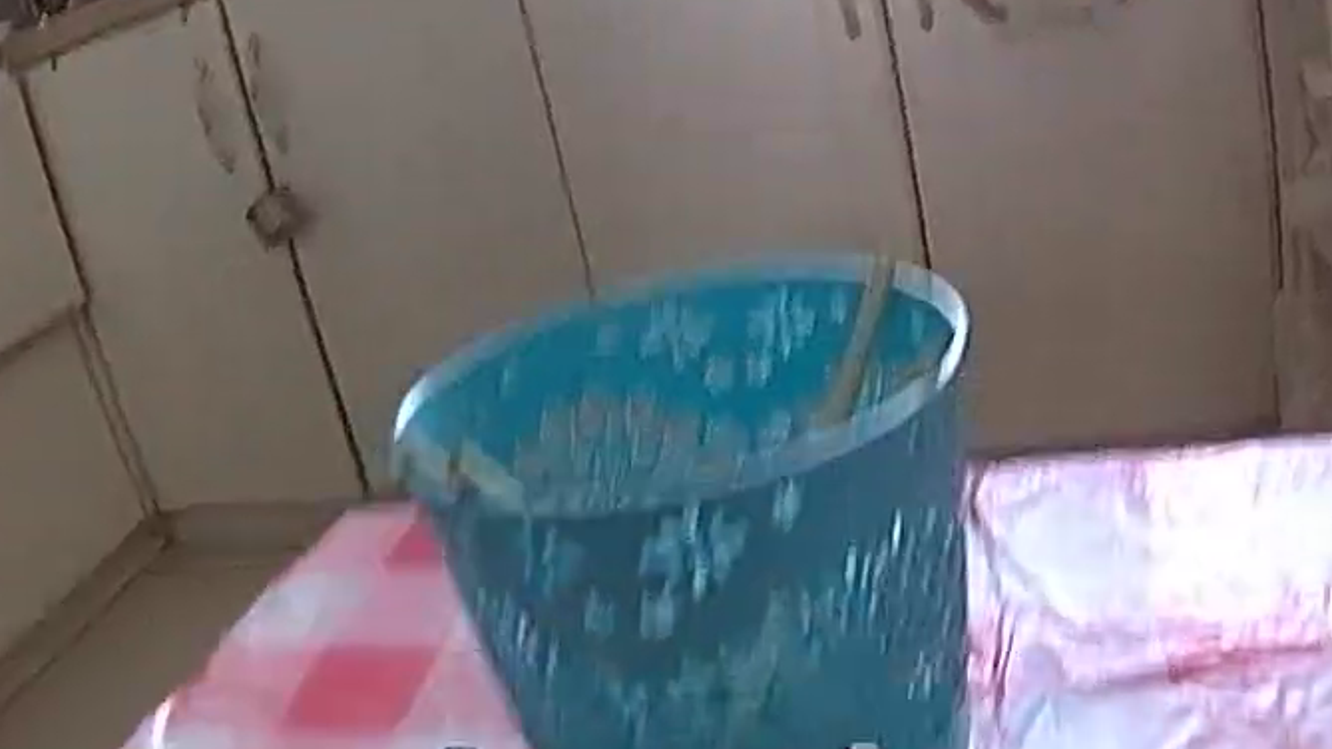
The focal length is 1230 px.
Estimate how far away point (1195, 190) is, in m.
1.112
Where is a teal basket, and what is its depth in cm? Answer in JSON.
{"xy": [715, 586], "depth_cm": 22.4}
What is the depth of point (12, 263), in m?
1.393
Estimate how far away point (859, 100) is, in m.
1.174
